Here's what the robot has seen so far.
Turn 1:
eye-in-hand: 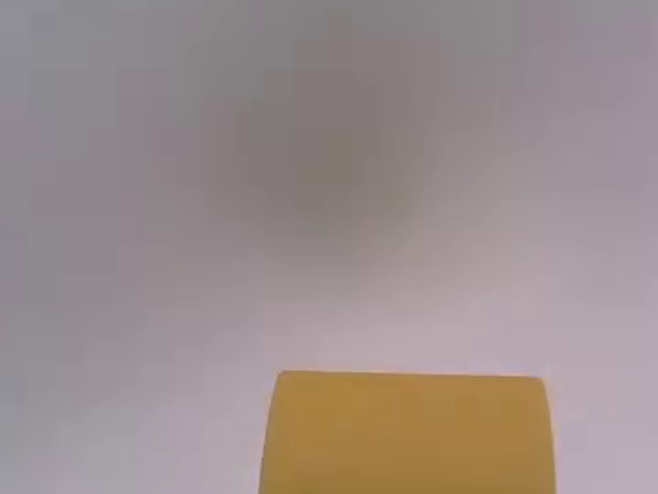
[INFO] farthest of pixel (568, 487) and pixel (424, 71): pixel (568, 487)
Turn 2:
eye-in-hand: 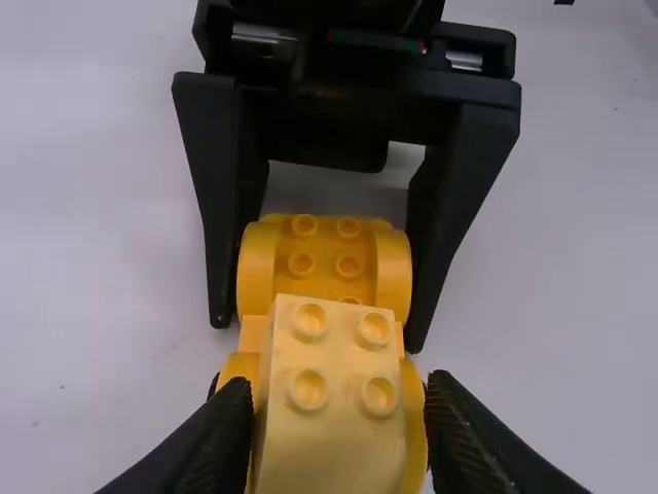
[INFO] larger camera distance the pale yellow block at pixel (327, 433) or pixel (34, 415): pixel (34, 415)
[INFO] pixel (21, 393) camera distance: 12.7 centimeters
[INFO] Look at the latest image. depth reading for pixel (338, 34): 11.8 centimeters
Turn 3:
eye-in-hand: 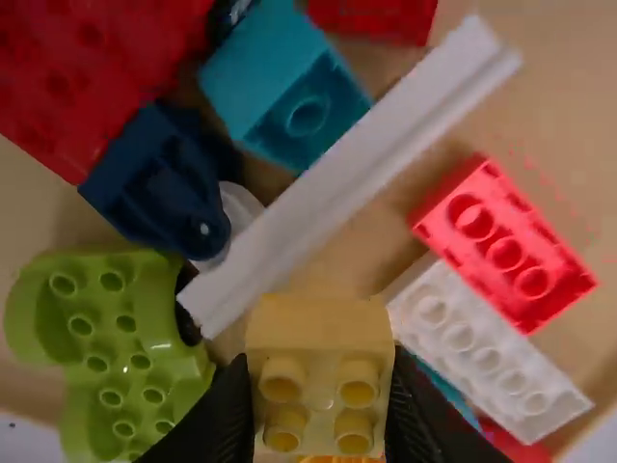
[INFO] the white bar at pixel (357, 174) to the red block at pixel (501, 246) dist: 6.4 centimeters
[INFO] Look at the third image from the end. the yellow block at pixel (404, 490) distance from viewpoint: 7.3 centimeters
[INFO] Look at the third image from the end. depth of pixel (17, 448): 17.6 centimeters
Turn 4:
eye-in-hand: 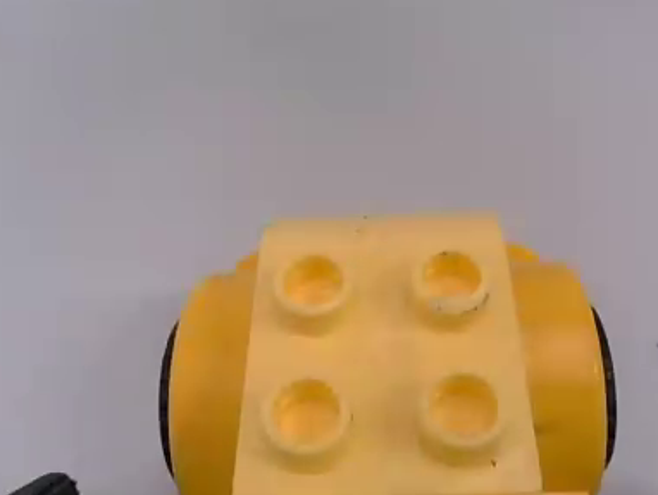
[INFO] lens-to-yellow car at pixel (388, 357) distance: 7.5 centimeters
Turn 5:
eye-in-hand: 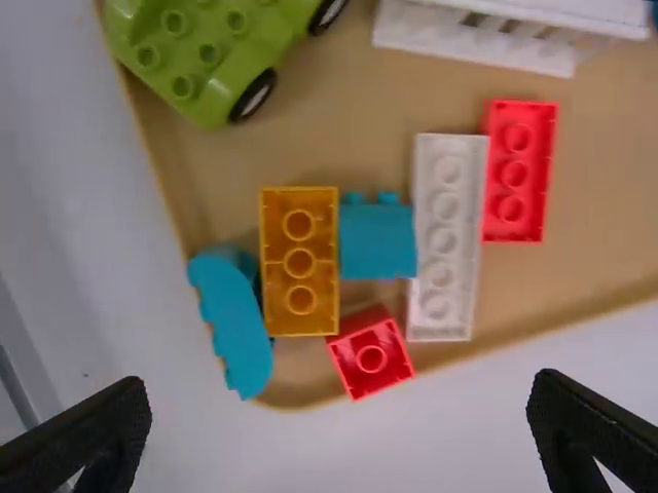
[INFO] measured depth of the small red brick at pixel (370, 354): 18.7 centimeters
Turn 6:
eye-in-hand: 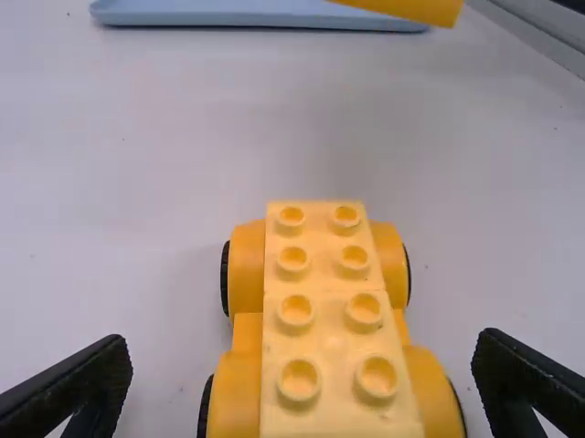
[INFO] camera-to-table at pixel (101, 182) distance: 18.5 centimeters
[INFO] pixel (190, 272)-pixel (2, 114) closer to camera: pixel (190, 272)
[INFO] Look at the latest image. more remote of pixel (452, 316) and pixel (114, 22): pixel (114, 22)
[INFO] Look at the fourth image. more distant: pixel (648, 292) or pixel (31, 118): pixel (31, 118)
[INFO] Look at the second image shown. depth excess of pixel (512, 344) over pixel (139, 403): 2.1 centimeters
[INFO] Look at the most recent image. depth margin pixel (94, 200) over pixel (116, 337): 8.5 centimeters
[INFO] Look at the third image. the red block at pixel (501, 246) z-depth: 12.5 centimeters
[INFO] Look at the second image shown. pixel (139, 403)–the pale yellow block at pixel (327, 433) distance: 7.5 centimeters
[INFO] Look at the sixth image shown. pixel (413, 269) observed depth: 14.9 centimeters
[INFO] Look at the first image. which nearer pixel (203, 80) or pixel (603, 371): pixel (203, 80)
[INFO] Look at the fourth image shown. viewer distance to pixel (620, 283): 12.6 centimeters
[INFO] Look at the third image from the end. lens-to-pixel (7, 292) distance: 13.9 centimeters
